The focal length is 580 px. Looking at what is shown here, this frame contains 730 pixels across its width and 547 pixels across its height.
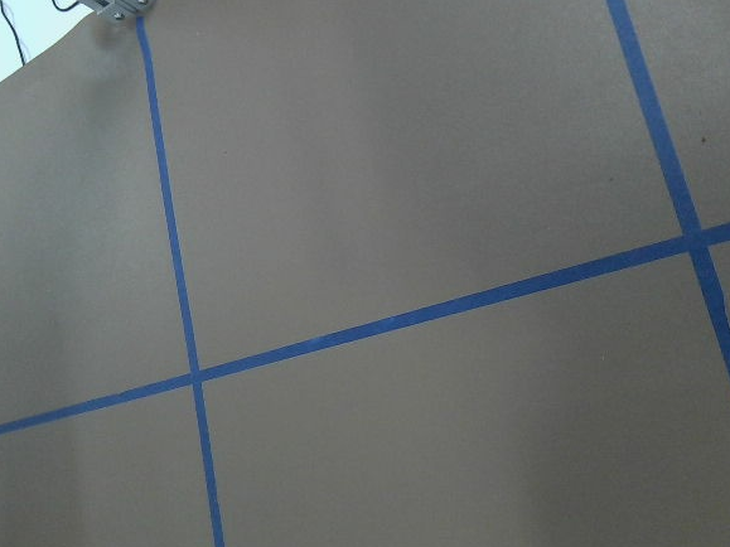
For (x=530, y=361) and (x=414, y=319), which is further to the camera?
(x=414, y=319)

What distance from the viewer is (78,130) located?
1.991 ft

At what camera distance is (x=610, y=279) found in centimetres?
36.3

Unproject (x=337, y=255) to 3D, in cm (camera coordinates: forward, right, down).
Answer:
(45.2, -2.2, -1.4)

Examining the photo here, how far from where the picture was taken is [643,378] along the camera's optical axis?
1.145ft

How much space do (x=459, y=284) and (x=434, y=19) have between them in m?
0.200

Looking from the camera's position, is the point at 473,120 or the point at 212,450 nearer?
the point at 473,120

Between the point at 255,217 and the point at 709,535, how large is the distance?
0.384m

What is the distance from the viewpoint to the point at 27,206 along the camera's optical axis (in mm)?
634

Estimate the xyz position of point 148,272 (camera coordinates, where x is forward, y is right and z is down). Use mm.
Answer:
(542, -203, -1)

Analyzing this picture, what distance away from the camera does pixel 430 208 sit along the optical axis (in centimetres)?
42.2

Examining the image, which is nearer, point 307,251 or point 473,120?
point 473,120

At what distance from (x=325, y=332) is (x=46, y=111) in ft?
1.418

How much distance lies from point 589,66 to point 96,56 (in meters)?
0.491

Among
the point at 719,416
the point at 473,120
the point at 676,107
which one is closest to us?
the point at 719,416

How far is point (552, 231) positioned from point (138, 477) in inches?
16.32

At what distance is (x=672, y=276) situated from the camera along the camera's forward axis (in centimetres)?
34.8

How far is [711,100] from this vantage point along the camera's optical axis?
0.348 m

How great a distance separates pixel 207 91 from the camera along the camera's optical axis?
20.91 inches

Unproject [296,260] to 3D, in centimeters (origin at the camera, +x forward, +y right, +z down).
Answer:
(46.9, -5.5, -1.1)

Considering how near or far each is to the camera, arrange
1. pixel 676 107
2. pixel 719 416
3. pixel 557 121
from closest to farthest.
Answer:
1. pixel 719 416
2. pixel 676 107
3. pixel 557 121

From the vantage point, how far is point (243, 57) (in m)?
0.516

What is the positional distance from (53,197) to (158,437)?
11.39 inches
